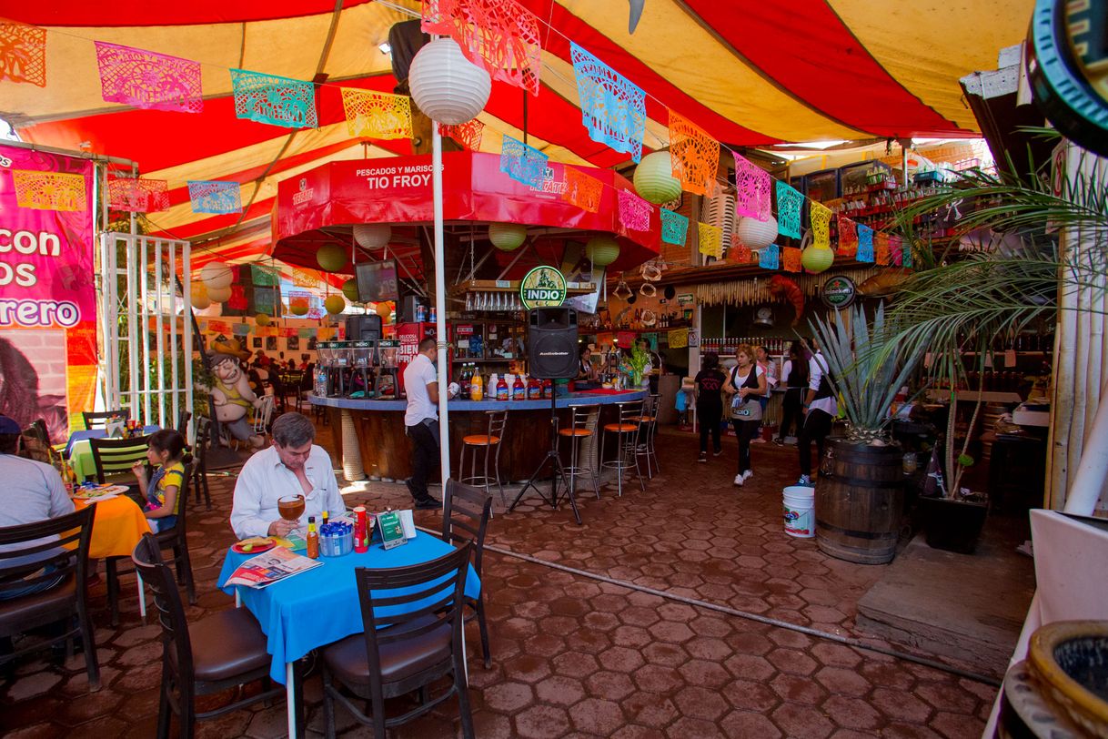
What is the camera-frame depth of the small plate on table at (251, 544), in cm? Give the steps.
Edges: (230, 547), (277, 543)
Actual size across the view: about 21.9 cm
Apparent size = sqrt((277 - 230)^2 + (547 - 543)^2) = 47 px
Focal length: about 540 px
Distance = focal length * actual size / apparent size = 540 * 21.9 / 47 = 251.6 cm
